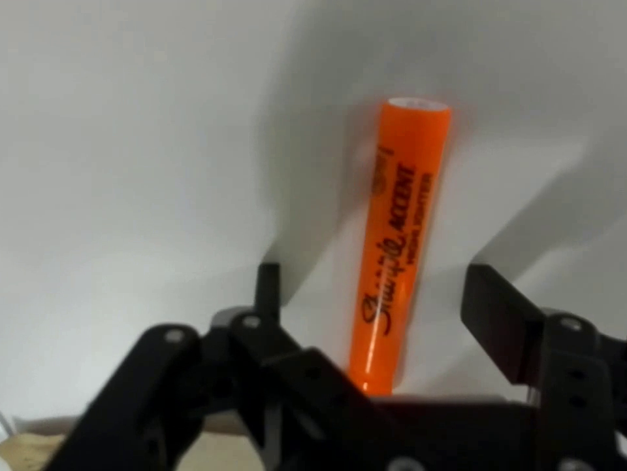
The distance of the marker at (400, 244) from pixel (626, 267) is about 8.4cm.
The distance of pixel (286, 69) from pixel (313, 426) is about 9.5cm.
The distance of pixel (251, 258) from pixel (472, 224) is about 7.3cm.
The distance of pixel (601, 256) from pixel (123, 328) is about 16.6cm.
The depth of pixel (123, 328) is 16.7cm.
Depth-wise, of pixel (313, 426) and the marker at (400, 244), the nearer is pixel (313, 426).
